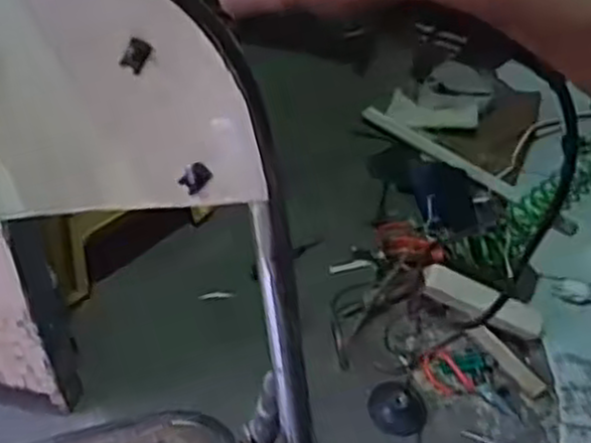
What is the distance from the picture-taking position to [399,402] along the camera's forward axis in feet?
3.528

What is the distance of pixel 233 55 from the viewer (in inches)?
16.13

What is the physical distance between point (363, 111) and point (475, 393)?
0.678 meters

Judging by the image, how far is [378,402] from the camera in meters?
1.100

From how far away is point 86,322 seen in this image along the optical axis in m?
1.174

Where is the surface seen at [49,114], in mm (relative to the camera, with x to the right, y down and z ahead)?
(-139, -61, 431)

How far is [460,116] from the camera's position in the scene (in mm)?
1552

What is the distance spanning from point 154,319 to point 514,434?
0.566 meters

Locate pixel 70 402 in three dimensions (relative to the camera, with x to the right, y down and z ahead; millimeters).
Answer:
(-305, 245, 1038)

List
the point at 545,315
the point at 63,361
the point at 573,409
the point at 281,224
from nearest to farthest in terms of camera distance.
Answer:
the point at 281,224, the point at 63,361, the point at 573,409, the point at 545,315

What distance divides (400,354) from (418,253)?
190 millimetres

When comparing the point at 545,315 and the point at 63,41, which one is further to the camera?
the point at 545,315

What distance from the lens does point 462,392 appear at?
111.7 cm

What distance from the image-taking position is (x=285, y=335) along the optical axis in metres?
0.456

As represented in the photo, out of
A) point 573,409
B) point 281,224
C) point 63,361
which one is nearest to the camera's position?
point 281,224

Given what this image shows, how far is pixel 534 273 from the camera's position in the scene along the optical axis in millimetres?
1280

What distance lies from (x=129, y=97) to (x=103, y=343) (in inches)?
32.42

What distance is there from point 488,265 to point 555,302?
5.12 inches

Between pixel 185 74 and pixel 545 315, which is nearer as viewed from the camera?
pixel 185 74

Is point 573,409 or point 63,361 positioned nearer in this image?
point 63,361

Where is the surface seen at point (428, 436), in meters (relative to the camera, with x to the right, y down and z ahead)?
(0.186, 0.301, 1.055)

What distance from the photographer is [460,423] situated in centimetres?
107.7

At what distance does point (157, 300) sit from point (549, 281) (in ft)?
2.137
